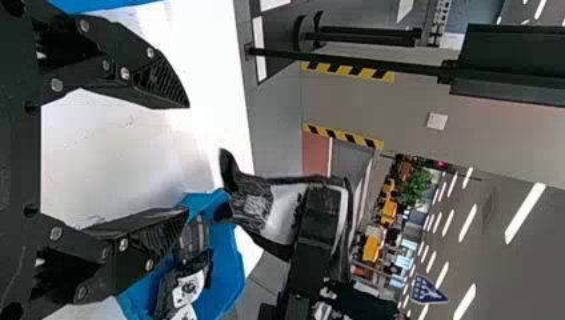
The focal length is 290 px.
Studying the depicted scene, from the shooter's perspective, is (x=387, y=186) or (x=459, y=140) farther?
(x=387, y=186)

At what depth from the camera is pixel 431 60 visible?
2.321 meters

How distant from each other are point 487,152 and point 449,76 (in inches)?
44.84

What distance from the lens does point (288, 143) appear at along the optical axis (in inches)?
106.46

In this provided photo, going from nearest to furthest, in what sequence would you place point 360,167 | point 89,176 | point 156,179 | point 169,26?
point 89,176 < point 169,26 < point 156,179 < point 360,167

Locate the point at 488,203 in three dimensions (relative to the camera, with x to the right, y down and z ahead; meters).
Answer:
(3.720, 0.806, 5.173)

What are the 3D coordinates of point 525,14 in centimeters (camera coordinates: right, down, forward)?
(580.0, -346.8, 683.5)

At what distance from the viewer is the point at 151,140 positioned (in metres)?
0.444

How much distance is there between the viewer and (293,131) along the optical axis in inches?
107.56

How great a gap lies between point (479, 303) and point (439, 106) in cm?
381.1

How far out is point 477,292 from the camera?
447.5cm

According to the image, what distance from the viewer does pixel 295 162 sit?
2976 millimetres

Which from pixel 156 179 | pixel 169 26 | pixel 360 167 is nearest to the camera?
pixel 169 26

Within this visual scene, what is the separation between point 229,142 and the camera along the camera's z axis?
623 millimetres

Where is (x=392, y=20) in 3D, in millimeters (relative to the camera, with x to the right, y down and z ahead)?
(2025, -2560, 5296)

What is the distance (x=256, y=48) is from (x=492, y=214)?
518.4 cm

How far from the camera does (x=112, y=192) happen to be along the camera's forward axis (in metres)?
0.410

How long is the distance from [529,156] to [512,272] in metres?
2.843

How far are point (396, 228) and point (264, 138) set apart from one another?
22.914 ft

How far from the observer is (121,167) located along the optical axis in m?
0.413

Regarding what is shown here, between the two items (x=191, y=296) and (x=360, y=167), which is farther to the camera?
(x=360, y=167)

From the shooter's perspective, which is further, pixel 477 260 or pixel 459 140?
pixel 477 260

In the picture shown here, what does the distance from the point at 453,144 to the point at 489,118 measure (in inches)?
12.01
